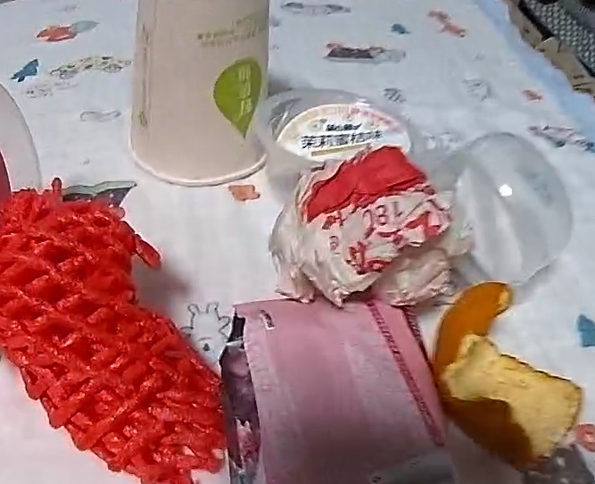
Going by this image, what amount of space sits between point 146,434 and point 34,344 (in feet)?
0.132

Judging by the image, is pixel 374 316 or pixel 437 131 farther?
pixel 437 131

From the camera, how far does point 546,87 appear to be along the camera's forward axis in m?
0.357

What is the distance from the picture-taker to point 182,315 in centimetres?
18.6

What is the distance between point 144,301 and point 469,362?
113mm

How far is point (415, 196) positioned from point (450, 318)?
0.122ft

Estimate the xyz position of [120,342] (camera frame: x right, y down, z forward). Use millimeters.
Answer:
(-48, 25, 142)

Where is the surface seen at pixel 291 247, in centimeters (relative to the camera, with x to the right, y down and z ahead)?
(-0.2, 0.2, 16.6)

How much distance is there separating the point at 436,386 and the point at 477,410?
14mm

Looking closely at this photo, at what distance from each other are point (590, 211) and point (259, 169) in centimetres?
16.6

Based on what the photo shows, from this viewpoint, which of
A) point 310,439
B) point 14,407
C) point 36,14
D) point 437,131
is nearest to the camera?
point 310,439

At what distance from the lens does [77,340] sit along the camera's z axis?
0.138m

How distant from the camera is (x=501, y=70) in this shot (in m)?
0.365

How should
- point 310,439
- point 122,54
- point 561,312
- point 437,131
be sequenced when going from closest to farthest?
point 310,439 < point 561,312 < point 437,131 < point 122,54

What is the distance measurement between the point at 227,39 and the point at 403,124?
3.21 inches

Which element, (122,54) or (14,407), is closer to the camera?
(14,407)

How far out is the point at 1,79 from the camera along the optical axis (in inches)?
12.34

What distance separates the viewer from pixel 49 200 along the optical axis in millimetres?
159

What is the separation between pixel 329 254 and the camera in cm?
15.7

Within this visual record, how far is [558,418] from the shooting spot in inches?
5.79

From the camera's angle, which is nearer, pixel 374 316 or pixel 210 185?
pixel 374 316

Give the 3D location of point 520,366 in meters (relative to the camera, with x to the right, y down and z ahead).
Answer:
(0.066, 0.036, 0.151)

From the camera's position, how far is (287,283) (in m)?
0.173
